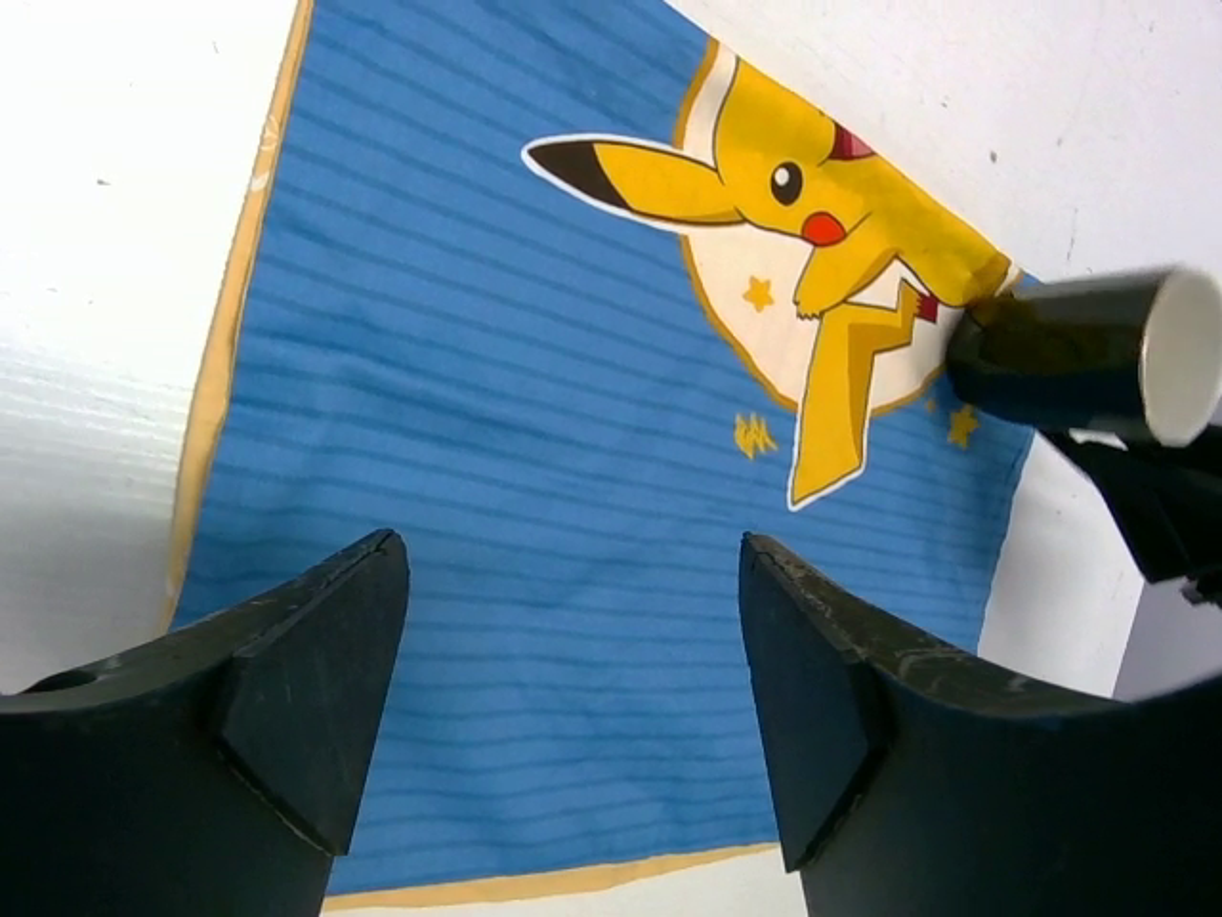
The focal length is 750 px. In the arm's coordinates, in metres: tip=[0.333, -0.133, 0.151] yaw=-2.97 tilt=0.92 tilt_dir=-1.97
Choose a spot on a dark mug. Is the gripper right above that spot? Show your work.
Dark mug: at (1104, 354)
Where the gripper would land: (358, 464)
Error right in the image ≈ 0.328 m
Error up in the image ≈ 0.038 m
Image right, in the arm's axes = (cos(yaw), sin(yaw)) = (cos(-2.97), sin(-2.97)) = (-0.985, -0.171)
Image up, in the arm's axes = (-sin(yaw), cos(yaw)) = (0.171, -0.985)
Move = error right * image right + error up * image up = 0.328 * (-0.985, -0.171) + 0.038 * (0.171, -0.985) = (-0.317, -0.094) m
Target = tip + move = (0.333, -0.133) + (-0.317, -0.094) = (0.016, -0.227) m
Length of the move = sqrt((-0.317)^2 + (-0.094)^2) = 0.331 m
Lined up (within 0.02 m)? 0.331 >= 0.02, so no
